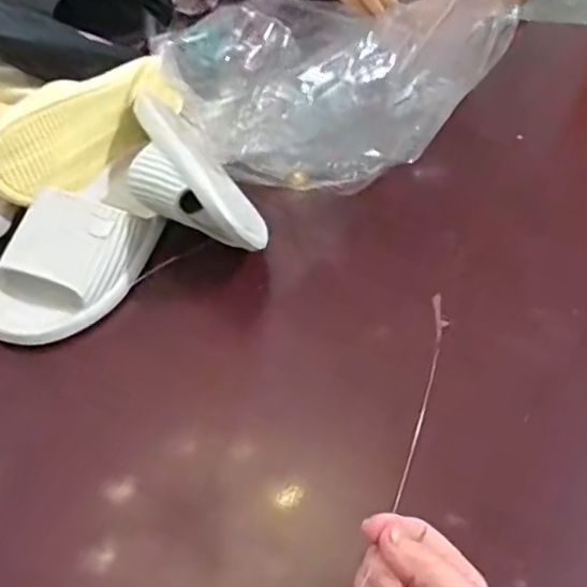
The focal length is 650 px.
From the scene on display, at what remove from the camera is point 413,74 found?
724mm

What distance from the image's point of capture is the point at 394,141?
69.8 cm

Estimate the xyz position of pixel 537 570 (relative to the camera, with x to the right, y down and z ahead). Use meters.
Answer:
(0.164, 0.186, 0.432)

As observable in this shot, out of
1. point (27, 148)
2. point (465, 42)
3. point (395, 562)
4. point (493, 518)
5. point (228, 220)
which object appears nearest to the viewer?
point (395, 562)

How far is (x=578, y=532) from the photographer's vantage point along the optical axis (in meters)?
0.446

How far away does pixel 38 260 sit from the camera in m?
0.593

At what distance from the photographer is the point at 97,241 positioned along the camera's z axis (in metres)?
0.590

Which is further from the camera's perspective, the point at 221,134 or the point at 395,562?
the point at 221,134

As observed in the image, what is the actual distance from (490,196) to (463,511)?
0.368 metres

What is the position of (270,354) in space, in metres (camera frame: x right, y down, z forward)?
(-0.021, 0.058, 0.617)

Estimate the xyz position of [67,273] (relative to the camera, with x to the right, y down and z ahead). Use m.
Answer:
(-0.203, -0.018, 0.584)

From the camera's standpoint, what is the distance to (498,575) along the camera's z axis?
0.432 m

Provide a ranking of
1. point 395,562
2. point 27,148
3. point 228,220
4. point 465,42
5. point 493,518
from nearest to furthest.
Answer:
1. point 395,562
2. point 493,518
3. point 228,220
4. point 27,148
5. point 465,42

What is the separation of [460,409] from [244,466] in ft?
0.696

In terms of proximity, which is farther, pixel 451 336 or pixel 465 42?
pixel 465 42

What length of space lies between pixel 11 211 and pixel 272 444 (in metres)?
0.360

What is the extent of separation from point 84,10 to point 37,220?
377 millimetres

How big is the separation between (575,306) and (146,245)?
405mm

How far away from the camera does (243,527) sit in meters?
0.595

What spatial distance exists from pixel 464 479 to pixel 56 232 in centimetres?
41.3

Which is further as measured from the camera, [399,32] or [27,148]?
[399,32]

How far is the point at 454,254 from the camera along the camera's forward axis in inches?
25.03

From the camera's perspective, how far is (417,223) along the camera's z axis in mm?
658
